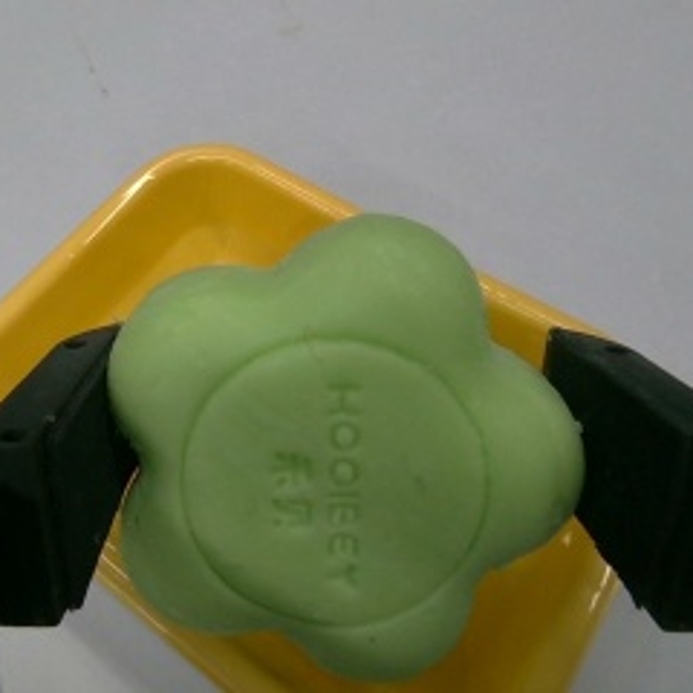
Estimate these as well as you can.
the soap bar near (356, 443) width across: 2.1 in
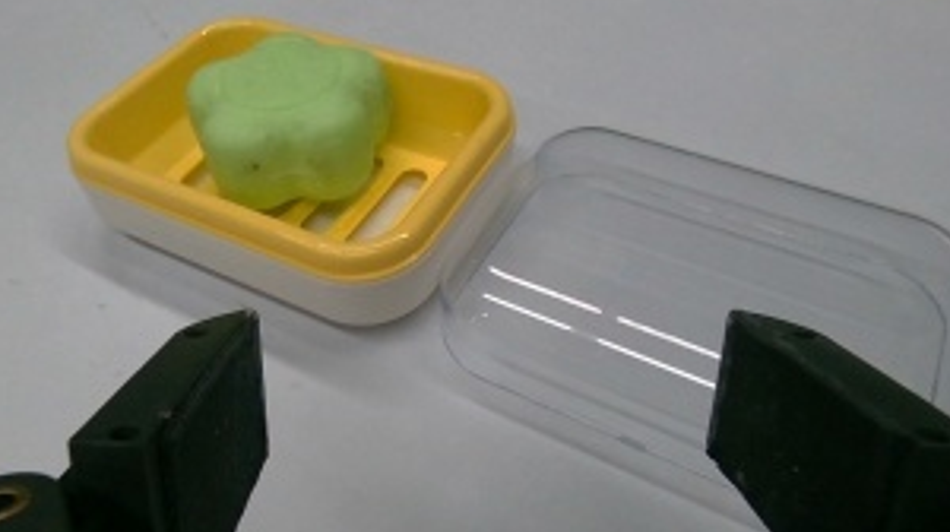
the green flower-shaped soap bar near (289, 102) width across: 2.3 in
